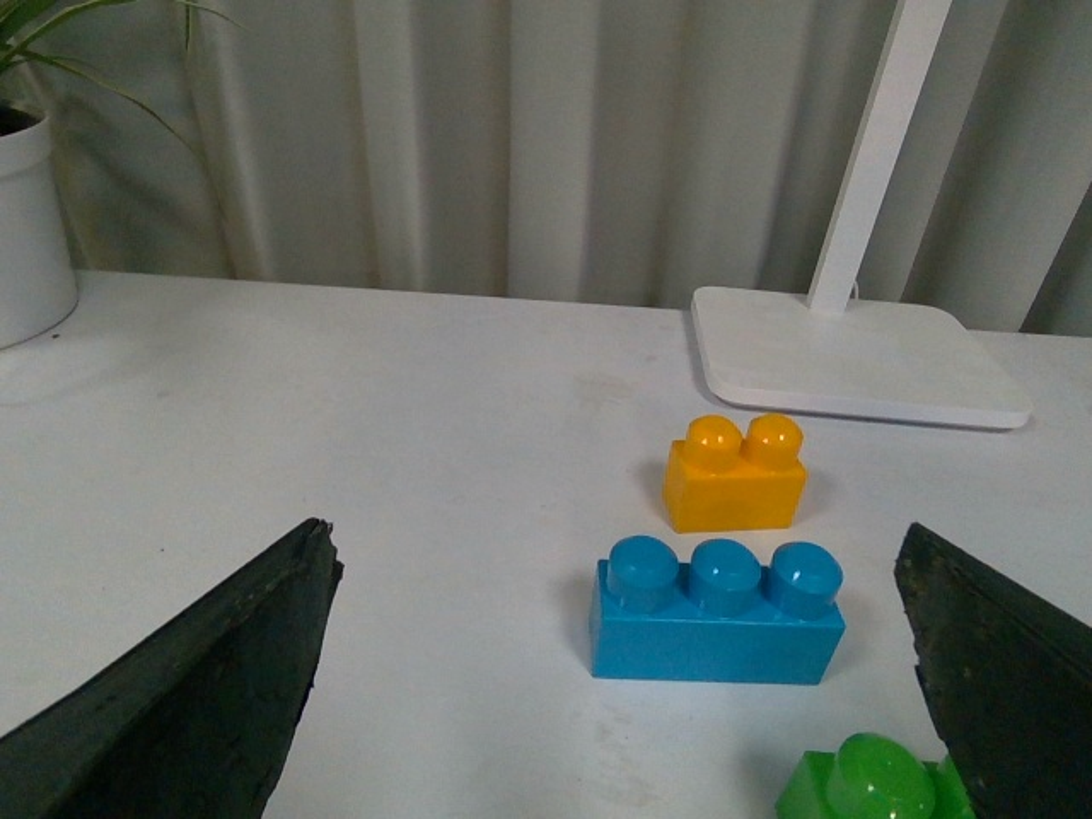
How far does the camera sit from the white plant pot @ (31, 231)?
~469 millimeters
Looking at the yellow block @ (734, 476), how wide is it?
~70 millimeters
I need the actual distance from the yellow block @ (734, 476) to the white plant pot @ (31, 231), not the on-screen one.
~496 millimeters
